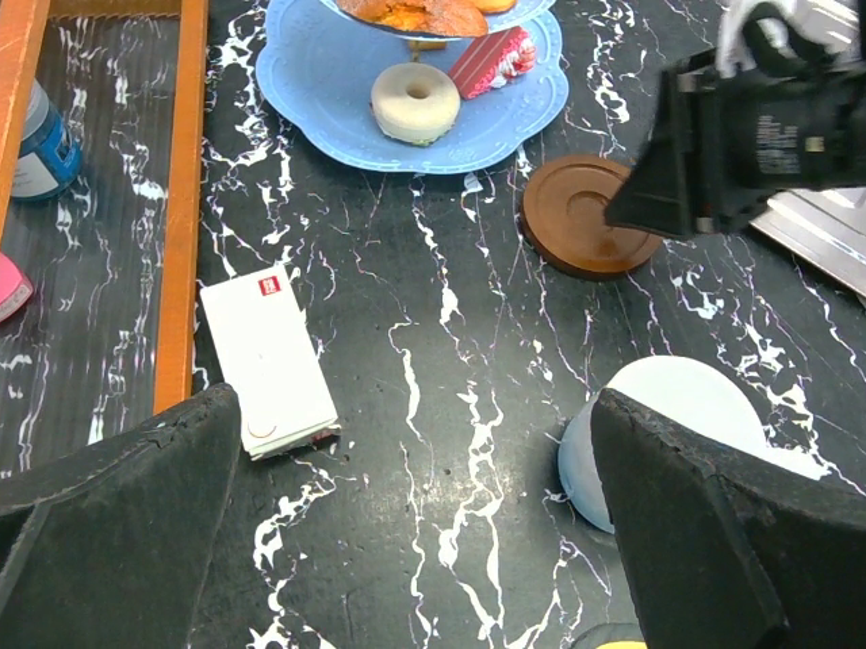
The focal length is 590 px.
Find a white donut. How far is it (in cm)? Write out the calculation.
Position in the image: (416, 102)
Opposite edges: (372, 88), (455, 116)
Size in pixels = sqrt((455 - 372)**2 + (116 - 88)**2) = 88 px
Actual size ~ 6.8 cm
Depth = focal length * actual size / size in pixels = 590 * 6.8 / 88 = 45.6 cm
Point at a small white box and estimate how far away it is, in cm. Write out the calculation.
Position in the image: (264, 350)
Opposite edges: (224, 375), (313, 347)
Size in pixels = sqrt((313 - 224)**2 + (375 - 347)**2) = 93 px
Actual size ~ 5.4 cm
Depth = focal length * actual size / size in pixels = 590 * 5.4 / 93 = 34.3 cm
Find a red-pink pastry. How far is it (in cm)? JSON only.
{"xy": [499, 54], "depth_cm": 47.4}
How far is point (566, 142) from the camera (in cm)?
48.6
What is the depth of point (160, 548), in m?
0.103
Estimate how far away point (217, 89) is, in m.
0.483
